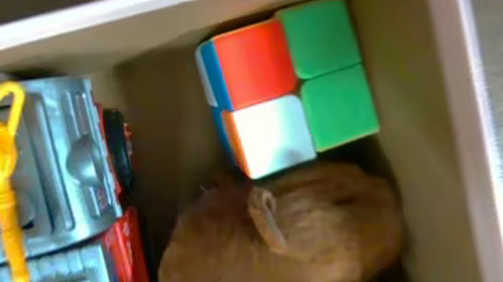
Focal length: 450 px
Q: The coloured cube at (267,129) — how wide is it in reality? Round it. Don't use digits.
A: three centimetres
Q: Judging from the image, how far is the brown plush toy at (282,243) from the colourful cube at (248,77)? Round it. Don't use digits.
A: six centimetres
